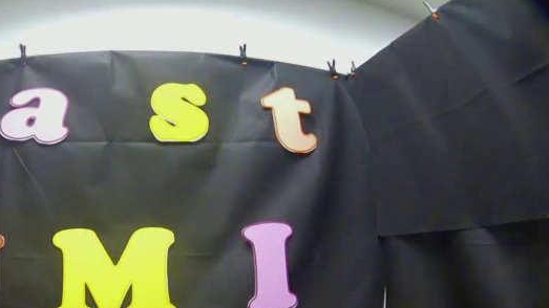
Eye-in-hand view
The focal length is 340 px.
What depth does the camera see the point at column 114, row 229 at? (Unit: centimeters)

80.2 cm

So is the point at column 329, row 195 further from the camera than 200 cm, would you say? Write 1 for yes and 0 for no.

0

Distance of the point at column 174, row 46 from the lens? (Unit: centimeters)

117.7 cm

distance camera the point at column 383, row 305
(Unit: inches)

41.2 in

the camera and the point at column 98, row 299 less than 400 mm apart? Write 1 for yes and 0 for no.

0

